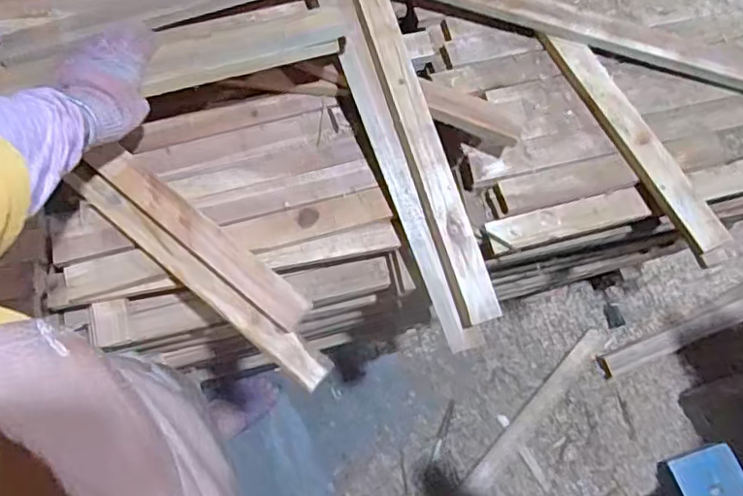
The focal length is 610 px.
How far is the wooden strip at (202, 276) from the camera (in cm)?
71.1
